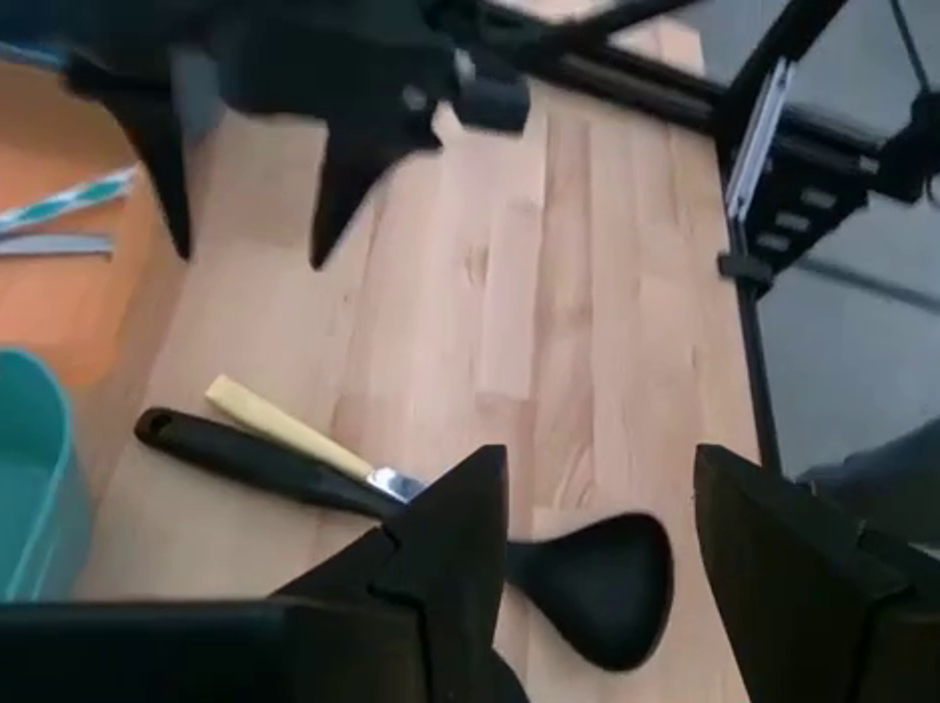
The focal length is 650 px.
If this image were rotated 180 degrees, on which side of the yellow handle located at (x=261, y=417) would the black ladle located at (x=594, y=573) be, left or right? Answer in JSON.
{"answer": "left"}
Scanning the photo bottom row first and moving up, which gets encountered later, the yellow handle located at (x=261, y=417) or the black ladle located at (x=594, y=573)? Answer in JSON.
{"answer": "the yellow handle"}
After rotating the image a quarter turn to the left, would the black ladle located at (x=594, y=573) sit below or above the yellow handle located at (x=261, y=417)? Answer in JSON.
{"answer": "above"}
